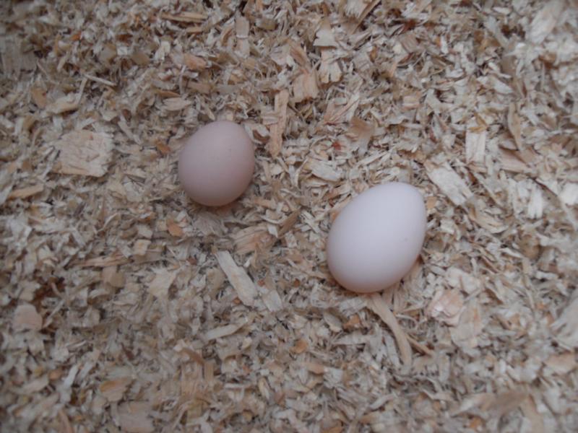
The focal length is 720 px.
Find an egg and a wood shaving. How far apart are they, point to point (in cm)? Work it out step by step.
Egg: at (377, 237), depth ≈ 32.7 cm
Wood shaving: at (84, 154), depth ≈ 35.6 cm
Difference across the image ≈ 14.6 cm
Depth difference = 35.6 − 32.7 = 2.9 cm
Distance = √(difference across the image² + depth difference²) = √(14.6² + 2.9²) = 14.9 cm
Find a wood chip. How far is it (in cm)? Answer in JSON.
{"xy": [392, 325], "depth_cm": 34.2}
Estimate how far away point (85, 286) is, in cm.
34.0
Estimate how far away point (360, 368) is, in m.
0.34
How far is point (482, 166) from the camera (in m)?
0.35
